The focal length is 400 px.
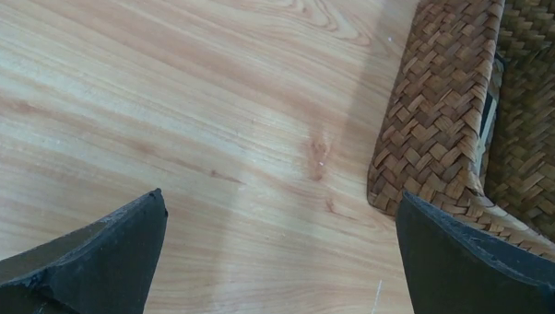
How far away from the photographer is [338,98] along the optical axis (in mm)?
264

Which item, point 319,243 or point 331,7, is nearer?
point 319,243

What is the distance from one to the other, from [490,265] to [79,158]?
0.173 metres

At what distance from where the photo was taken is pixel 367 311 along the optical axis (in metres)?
0.243

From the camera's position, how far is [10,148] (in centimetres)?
17.5

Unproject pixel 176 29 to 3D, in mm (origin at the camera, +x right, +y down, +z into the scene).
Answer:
(-56, -70, 220)

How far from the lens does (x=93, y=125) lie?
192mm

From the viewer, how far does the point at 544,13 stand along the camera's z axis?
293mm

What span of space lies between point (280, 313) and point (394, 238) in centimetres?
9.4

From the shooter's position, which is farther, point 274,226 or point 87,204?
point 274,226

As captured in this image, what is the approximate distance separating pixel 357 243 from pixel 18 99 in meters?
0.197

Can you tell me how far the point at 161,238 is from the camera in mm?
147

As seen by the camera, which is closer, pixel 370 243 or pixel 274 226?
pixel 274 226

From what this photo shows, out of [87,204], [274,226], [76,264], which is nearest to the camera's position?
[76,264]

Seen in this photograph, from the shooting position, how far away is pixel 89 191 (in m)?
0.186

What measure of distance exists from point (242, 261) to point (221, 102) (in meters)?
0.088

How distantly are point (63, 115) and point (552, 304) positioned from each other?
0.195 meters

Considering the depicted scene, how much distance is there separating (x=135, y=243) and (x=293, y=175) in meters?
0.131

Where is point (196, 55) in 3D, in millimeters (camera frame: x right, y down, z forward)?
(-45, -57, 223)

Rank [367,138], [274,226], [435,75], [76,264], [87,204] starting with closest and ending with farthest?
[76,264]
[87,204]
[274,226]
[435,75]
[367,138]

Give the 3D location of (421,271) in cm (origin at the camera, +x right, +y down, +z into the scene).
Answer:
(4.4, 3.5, 12.2)

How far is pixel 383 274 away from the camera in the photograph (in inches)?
10.01

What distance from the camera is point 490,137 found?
0.323 meters
